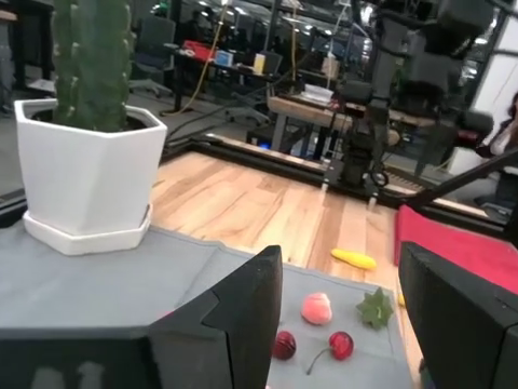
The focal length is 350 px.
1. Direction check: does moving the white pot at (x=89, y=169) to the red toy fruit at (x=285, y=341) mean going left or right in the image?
Right
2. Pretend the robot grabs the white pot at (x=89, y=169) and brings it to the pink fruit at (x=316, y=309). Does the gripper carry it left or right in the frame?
Right
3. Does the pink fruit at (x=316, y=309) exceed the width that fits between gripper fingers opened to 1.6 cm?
Yes
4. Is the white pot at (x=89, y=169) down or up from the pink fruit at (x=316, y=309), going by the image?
Up
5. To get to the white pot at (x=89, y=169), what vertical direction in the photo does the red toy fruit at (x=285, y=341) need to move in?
Up
